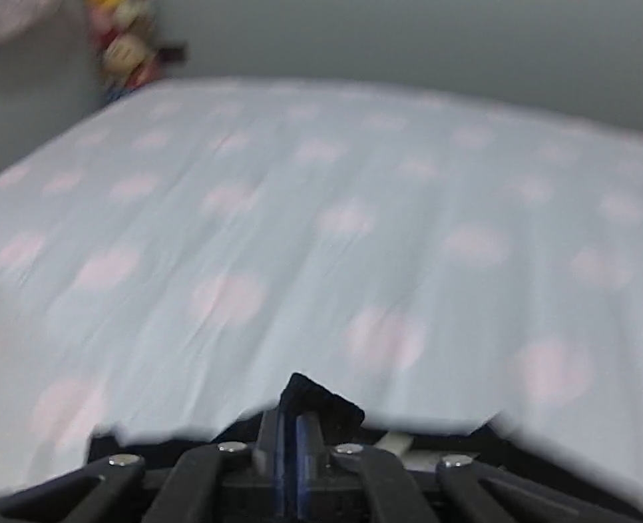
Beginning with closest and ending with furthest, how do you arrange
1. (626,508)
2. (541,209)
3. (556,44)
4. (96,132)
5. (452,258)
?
(626,508) < (452,258) < (541,209) < (96,132) < (556,44)

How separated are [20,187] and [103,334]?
446 mm

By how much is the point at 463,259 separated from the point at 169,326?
0.310m

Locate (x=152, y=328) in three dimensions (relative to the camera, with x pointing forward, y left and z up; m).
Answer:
(0.437, 0.155, -0.061)

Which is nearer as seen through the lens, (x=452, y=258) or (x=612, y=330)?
(x=612, y=330)

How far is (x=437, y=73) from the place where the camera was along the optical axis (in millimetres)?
1642

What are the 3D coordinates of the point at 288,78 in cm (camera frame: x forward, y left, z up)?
(183.9, 12.0, 71.2)

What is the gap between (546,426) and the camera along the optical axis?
1.139ft

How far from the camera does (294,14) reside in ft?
5.557

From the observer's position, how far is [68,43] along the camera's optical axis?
5.512 feet

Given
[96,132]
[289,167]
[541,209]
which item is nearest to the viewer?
[541,209]

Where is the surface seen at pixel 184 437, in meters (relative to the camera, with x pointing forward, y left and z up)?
(0.343, 0.101, -0.129)

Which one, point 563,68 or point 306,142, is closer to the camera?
point 306,142

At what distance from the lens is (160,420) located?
355 mm

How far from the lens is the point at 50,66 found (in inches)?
63.69

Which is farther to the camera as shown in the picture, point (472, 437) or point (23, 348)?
point (23, 348)

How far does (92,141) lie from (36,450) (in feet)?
2.198

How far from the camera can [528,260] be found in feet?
1.711

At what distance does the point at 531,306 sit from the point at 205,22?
1816 millimetres

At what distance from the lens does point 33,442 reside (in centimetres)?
33.2

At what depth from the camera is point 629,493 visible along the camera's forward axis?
0.290m

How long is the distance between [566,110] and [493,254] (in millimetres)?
1319

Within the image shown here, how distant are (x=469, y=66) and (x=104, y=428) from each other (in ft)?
5.363
